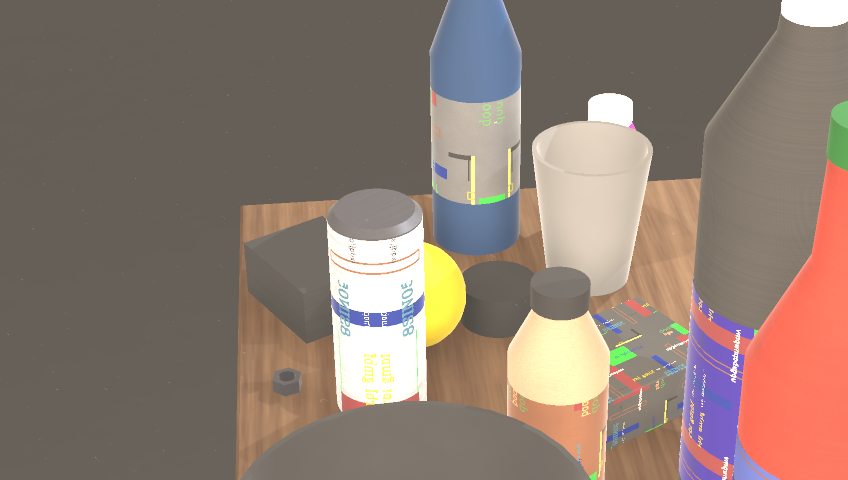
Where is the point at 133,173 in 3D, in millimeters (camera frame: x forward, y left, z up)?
(2973, 529, 121)

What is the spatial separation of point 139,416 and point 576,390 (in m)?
1.606

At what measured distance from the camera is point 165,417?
2.338 metres

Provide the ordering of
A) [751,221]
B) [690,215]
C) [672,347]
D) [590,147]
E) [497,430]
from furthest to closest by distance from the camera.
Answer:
[690,215]
[590,147]
[672,347]
[497,430]
[751,221]

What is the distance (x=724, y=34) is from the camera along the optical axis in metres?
3.455

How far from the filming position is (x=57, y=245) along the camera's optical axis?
2.758 m

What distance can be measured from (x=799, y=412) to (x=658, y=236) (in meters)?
0.487

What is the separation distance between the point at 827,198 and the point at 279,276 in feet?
1.545

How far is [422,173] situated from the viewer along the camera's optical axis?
9.683ft

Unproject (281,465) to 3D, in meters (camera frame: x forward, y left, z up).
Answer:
(0.787, 0.069, -0.109)

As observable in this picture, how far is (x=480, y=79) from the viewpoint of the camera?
3.422ft

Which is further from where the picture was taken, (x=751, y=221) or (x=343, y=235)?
(x=343, y=235)

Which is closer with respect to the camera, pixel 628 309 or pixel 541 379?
pixel 541 379

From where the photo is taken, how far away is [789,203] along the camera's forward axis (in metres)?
0.714

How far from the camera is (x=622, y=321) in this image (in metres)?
0.975

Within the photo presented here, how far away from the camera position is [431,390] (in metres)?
0.978

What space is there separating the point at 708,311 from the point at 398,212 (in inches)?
7.84
